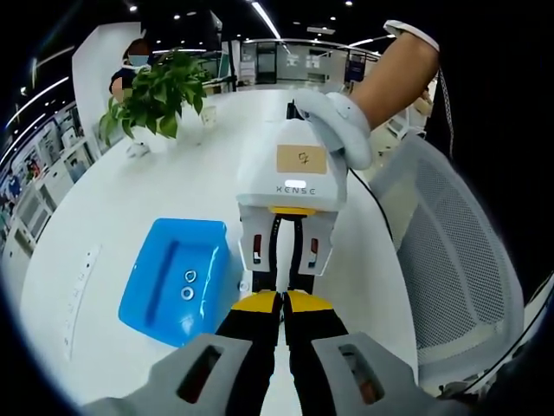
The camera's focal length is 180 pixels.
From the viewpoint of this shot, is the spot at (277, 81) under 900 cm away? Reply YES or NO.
YES.
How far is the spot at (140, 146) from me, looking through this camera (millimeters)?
About 501 mm.
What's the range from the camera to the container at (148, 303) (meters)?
About 0.181 m.
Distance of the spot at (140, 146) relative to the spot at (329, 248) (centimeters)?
About 70.7 cm.
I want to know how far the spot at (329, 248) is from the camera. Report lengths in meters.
About 0.158 m.
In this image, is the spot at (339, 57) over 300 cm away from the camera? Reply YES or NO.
YES.
